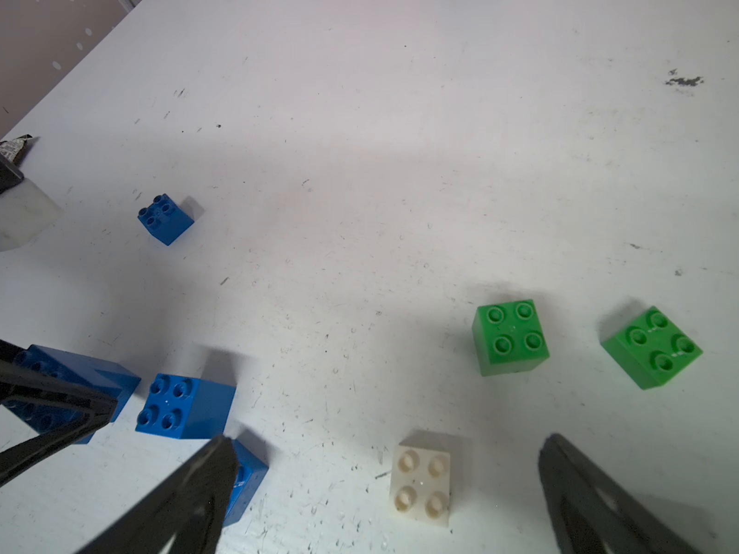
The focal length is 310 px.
(1) What distance is the surface at (628, 31) from the camera at?
Solution: about 298 mm
(2) What distance is the surface at (427, 125) from the camera at?
Solution: about 300 mm
(3) What distance is the surface at (314, 343) from the camera at?
Solution: about 233 mm
(4) What distance is the surface at (275, 267) from the camera at?
Solution: about 268 mm
(5) What distance is the surface at (474, 297) from the camera at?
Solution: about 222 mm
(6) What distance is the surface at (573, 246) from the camera at?
Solution: about 221 mm
(7) How long would a straight line from the surface at (275, 267) to the surface at (628, 31) be?
Solution: about 411 mm
(8) The surface at (354, 384) — depth?
Solution: about 215 mm
